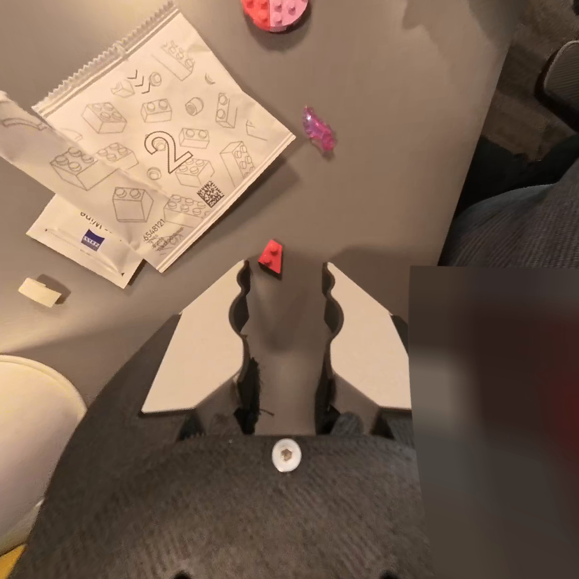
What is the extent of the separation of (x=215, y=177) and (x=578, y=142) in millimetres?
379

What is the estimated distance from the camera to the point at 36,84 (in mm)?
127

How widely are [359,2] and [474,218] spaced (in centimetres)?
18.9

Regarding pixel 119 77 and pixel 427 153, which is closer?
pixel 119 77

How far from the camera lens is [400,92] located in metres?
0.164

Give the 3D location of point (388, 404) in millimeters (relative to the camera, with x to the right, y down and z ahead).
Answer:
(26, 30, 64)

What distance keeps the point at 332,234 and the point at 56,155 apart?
144 millimetres

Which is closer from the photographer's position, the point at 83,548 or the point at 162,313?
the point at 83,548

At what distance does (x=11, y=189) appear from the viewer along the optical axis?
0.418ft

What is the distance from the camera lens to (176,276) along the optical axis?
14.6 centimetres

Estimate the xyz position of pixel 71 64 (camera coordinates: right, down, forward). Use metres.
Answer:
(-0.116, -0.120, 0.129)

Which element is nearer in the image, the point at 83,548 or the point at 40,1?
the point at 83,548

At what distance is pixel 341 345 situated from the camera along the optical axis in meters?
0.081

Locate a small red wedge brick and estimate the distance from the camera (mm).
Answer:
[271,254], 153 mm

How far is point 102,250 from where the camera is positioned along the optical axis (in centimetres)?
13.5

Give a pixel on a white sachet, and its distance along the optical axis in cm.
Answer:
[87,247], 13.4 cm

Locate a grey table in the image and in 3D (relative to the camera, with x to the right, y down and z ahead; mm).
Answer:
(360, 94), at (47, -128, 159)

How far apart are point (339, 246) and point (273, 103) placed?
0.097 metres

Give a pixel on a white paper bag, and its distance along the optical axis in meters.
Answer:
[162,141], 0.134 meters

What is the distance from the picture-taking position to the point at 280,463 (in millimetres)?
50

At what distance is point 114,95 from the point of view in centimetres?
13.1
